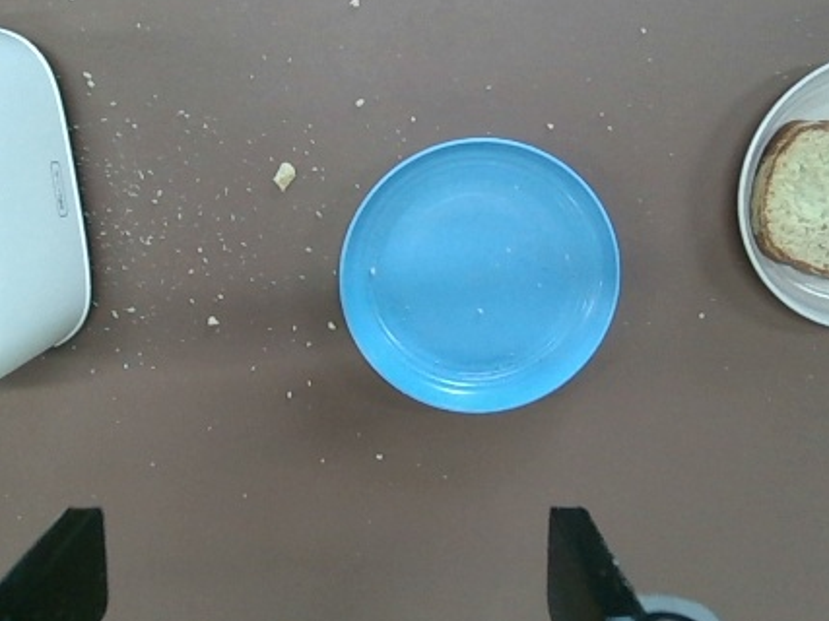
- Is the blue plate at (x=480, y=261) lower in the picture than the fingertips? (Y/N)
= N.
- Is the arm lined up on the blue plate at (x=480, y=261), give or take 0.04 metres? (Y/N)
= N.
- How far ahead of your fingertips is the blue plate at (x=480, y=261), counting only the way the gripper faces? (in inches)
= 15.1
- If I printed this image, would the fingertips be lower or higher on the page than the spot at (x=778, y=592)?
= Higher.
